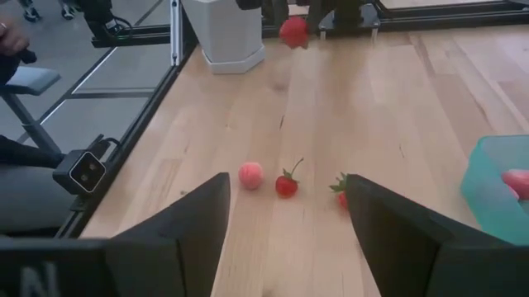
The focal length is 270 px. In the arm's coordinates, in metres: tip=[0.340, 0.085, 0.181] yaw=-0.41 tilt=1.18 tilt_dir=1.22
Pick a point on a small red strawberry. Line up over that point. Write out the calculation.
Small red strawberry: at (285, 181)
Spot straight below the gripper: below the picture
Offset right in the picture ≈ -0.007 m
Offset up in the picture ≈ 0.142 m
Picture right, in the arm's axes = (cos(yaw), sin(yaw)) = (cos(-0.41), sin(-0.41)) = (0.917, -0.399)
Picture up, in the arm's axes = (-sin(yaw), cos(yaw)) = (0.399, 0.917)
Move = offset right · picture right + offset up · picture up = -0.007 · (0.917, -0.399) + 0.142 · (0.399, 0.917) = (0.050, 0.133) m
Goal = tip + move = (0.340, 0.085) + (0.050, 0.133) = (0.390, 0.218) m
Length of the move = √(0.050² + 0.133²) = 0.142 m
Lined up already (within 0.02 m)? 0.142 ≥ 0.02, so no
